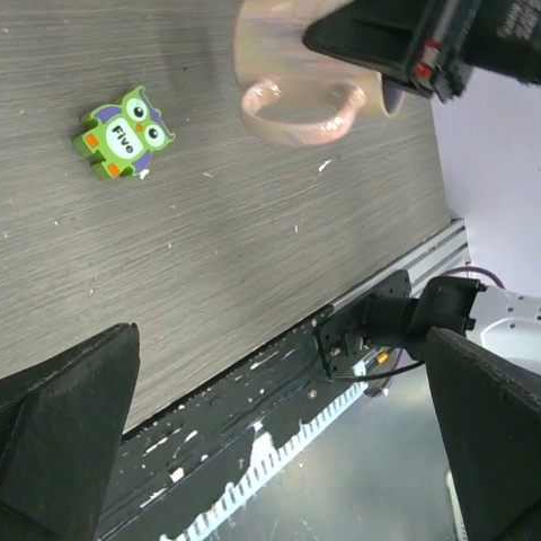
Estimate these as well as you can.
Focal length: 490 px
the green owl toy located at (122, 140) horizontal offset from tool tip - 4.9in to the left.
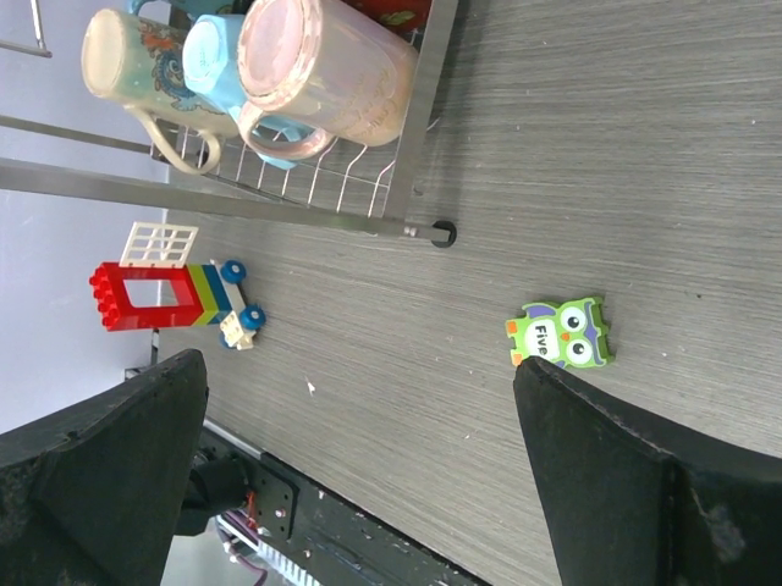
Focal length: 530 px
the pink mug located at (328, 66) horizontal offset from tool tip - 0.9in to the left.
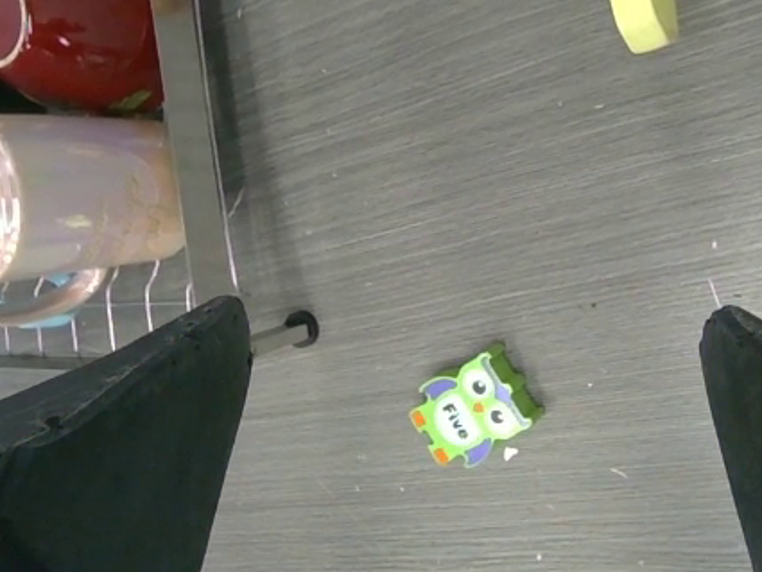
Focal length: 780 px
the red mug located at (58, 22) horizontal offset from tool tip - 8.8in to the left.
